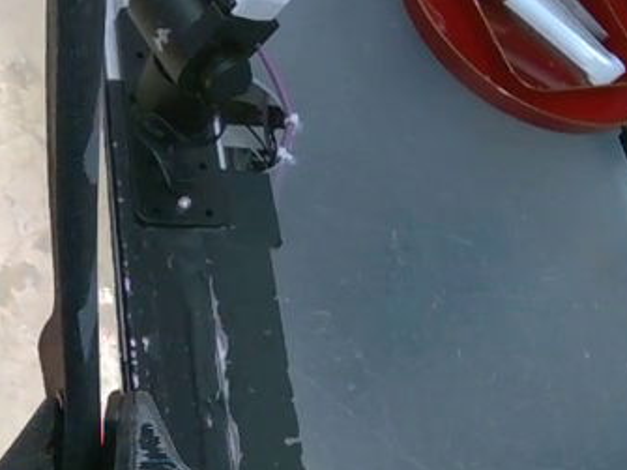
[request] Range to the spot at (380, 14)?
a) 143.1 cm
b) 258.0 cm
c) 465.2 cm
d) 79.4 cm
[reply] d)
[request] Range to the spot at (442, 244)?
a) 25.1 cm
b) 41.6 cm
c) 68.8 cm
d) 15.2 cm
[reply] c)
[request] Range to the spot at (135, 463)?
a) 10.2 cm
b) 2.5 cm
c) 20.5 cm
d) 5.1 cm
[reply] a)
[request] Range to the spot at (414, 128)?
a) 73.8 cm
b) 37.2 cm
[reply] a)
[request] Range to the spot at (204, 19)?
a) 49.5 cm
b) 84.7 cm
[reply] a)
[request] Range to the spot at (247, 439)?
a) 52.3 cm
b) 36.3 cm
c) 108.7 cm
d) 75.4 cm
[reply] a)
